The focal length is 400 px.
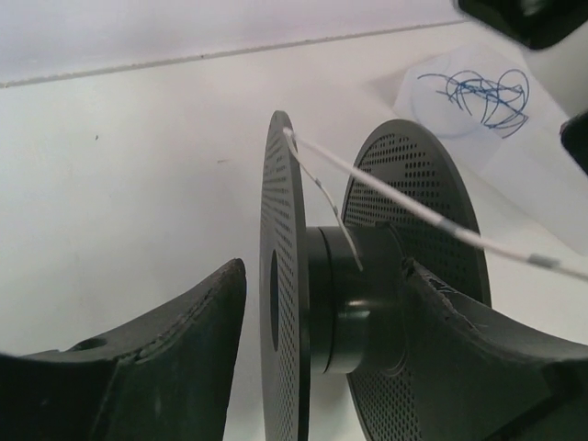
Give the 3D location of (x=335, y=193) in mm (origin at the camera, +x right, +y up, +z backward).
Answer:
(44, 28, -406)

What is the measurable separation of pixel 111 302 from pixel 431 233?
0.252 meters

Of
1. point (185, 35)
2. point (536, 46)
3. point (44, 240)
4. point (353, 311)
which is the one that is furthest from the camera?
point (185, 35)

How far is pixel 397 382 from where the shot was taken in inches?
6.50

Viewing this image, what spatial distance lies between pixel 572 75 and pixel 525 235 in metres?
0.357

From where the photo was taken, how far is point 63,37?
1.493ft

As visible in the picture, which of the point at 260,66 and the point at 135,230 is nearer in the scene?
the point at 135,230

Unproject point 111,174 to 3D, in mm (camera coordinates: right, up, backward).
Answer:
(-170, 44, -385)

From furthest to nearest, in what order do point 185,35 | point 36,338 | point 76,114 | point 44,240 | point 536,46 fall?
point 185,35 → point 76,114 → point 44,240 → point 36,338 → point 536,46

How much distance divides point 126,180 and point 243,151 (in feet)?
0.384

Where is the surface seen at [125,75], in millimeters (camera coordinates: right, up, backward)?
(-196, 169, -476)

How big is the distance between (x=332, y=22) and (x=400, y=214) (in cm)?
51.6

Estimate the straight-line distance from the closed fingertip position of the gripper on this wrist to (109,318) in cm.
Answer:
21.8

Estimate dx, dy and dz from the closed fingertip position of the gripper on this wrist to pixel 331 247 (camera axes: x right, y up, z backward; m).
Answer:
(0.006, 0.006, -0.024)

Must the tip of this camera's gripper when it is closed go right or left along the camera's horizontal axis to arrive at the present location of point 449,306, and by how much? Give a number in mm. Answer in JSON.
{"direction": "right", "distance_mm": 28}

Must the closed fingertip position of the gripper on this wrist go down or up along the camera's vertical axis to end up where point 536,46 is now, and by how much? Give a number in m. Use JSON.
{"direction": "up", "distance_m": 0.064}

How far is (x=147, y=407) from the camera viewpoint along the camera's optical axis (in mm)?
70

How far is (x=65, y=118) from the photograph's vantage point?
42.2 cm

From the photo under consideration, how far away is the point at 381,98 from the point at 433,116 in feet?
0.273

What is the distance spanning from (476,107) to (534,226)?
19.4 centimetres

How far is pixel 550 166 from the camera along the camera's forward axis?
1.559 ft

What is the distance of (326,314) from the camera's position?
15.9cm

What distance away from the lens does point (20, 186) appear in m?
0.363

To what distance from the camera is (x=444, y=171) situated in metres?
0.152

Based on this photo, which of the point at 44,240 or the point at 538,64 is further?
the point at 44,240

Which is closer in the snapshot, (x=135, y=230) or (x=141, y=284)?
(x=141, y=284)

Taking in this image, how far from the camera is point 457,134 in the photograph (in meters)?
0.448
